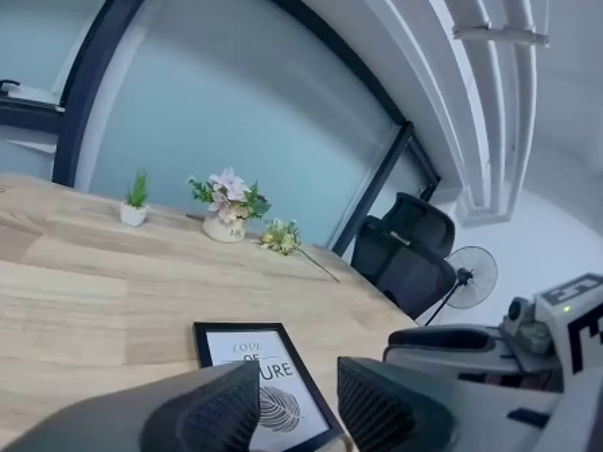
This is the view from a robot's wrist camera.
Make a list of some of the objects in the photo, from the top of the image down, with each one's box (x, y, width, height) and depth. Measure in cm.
- small green potted plant: [188, 168, 83, 74], 48.1 cm
- small green potted plant: [120, 170, 28, 57], 37.2 cm
- black office chair: [384, 192, 71, 66], 73.3 cm
- white flower pot: [120, 202, 28, 25], 37.4 cm
- white flower pot: [202, 214, 44, 29], 51.7 cm
- black office chair: [351, 217, 105, 102], 75.1 cm
- electric fan: [425, 246, 73, 80], 183.1 cm

